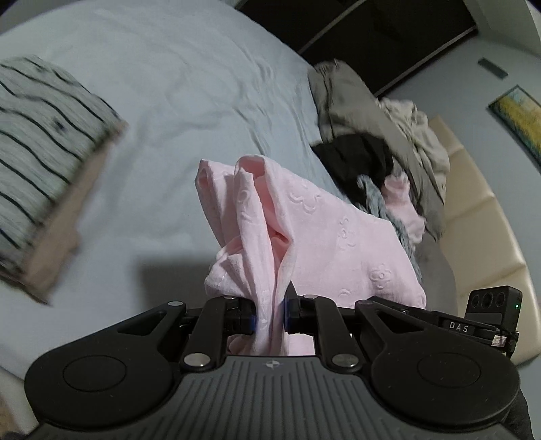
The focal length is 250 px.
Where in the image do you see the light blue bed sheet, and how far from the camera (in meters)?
(162, 112), 0.356 meters

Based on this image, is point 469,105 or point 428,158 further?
point 469,105

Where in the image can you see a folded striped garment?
(44, 152)

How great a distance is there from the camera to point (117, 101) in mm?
300

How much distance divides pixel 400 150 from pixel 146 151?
88.7 centimetres

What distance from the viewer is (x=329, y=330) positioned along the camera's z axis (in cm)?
7.5

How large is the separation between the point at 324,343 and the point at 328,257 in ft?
0.348

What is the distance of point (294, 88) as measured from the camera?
88.1 cm

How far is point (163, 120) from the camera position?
0.350 m

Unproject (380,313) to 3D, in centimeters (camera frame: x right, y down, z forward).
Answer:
(4.0, 3.2, 8.4)

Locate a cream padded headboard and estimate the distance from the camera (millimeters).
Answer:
(473, 217), 1143 millimeters

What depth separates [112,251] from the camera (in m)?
0.227

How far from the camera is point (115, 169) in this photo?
0.263m

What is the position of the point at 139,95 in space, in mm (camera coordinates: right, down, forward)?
(-220, -217, 336)

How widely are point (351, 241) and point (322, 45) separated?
2.553 meters

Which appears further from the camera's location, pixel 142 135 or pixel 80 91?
pixel 142 135

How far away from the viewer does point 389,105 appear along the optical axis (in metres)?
1.069

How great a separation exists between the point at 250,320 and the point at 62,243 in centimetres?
20.0

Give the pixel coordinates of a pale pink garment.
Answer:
[304, 230]

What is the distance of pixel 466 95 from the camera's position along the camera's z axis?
147.6cm

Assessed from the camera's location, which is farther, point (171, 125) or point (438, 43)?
point (438, 43)
